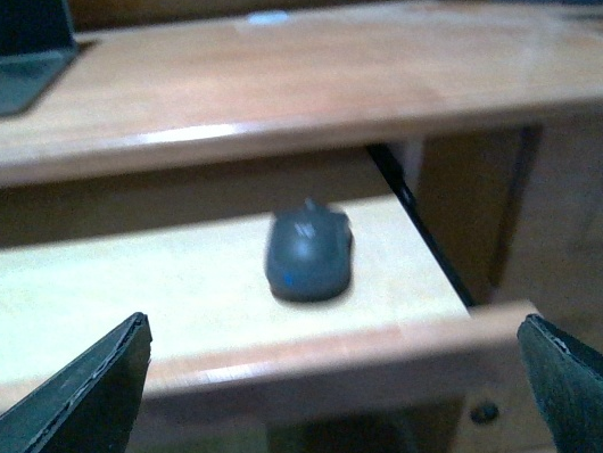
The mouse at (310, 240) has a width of 2 in.
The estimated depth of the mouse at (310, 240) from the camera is 11 in.
